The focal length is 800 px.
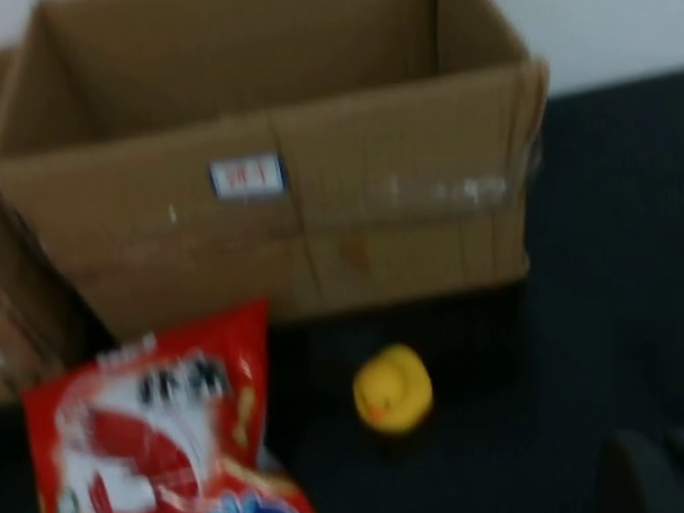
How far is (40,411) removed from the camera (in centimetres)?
46.6

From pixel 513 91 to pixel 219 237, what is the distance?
186mm

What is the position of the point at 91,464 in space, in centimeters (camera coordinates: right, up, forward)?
(-13.1, -10.9, 42.0)

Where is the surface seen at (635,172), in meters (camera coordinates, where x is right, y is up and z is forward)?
(0.217, 0.062, 0.599)

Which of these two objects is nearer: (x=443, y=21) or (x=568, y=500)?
(x=568, y=500)

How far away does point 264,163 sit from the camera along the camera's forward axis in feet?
1.407

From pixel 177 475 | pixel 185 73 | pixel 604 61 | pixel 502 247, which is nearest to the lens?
pixel 177 475

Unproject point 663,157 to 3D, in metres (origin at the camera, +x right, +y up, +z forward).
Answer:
(0.240, 0.073, 0.606)

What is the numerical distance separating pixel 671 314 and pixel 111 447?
348mm

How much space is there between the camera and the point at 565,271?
54.6cm

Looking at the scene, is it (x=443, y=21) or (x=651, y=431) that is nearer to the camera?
(x=651, y=431)

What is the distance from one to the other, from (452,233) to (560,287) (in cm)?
9.6

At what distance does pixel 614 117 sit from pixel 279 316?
1.038 feet

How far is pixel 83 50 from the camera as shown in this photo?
555 millimetres

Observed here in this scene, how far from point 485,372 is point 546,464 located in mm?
70

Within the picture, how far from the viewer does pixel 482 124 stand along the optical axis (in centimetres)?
42.4

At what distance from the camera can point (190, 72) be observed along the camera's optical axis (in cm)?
58.0

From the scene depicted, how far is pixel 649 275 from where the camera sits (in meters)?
0.534

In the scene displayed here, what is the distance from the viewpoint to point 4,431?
20.68 inches

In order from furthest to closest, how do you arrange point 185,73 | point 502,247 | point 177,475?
point 185,73, point 502,247, point 177,475

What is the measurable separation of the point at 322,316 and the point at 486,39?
0.684ft

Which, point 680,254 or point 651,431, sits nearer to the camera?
point 651,431

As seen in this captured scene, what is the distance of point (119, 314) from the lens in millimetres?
521
